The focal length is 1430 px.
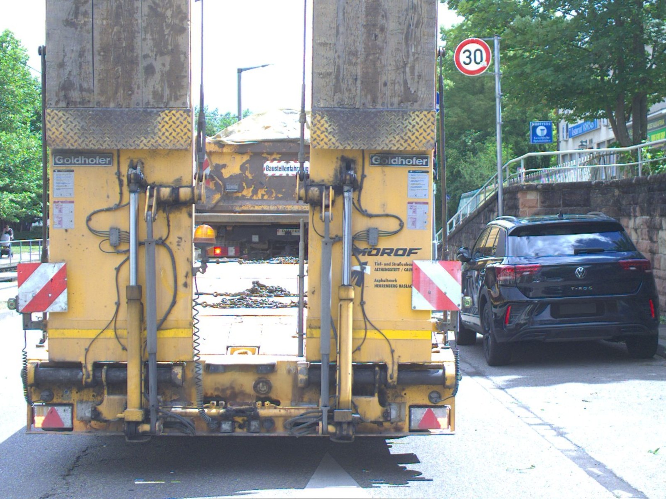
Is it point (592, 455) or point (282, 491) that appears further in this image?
point (592, 455)

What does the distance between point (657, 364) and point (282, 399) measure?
24.2 ft

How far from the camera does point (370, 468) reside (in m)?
8.89

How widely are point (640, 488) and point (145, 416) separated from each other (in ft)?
9.50

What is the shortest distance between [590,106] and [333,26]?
1787cm

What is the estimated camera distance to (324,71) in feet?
26.6

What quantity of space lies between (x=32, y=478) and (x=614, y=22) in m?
19.3

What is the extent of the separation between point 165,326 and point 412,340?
1.42 meters

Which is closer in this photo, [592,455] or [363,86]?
[363,86]

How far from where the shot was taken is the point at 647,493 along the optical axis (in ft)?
26.4

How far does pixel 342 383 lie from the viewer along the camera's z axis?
8.27m

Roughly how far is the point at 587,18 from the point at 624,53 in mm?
2519

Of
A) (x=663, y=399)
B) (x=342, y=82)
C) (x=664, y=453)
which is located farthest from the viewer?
(x=663, y=399)

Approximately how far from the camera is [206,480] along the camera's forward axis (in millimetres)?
8475

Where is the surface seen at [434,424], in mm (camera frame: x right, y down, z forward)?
(604, 1039, 8514)

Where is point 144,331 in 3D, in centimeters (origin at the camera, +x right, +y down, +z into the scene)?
(-107, 46, 811)

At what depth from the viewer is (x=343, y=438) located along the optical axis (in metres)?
8.13

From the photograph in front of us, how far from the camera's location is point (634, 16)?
2458cm

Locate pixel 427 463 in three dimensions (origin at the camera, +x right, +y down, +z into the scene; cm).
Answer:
(60, 135, 906)

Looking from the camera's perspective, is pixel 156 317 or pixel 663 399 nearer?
pixel 156 317

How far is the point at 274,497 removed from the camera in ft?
26.0

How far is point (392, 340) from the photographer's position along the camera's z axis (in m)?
8.22

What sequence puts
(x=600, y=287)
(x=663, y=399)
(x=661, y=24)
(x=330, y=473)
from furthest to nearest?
(x=661, y=24) > (x=600, y=287) > (x=663, y=399) > (x=330, y=473)
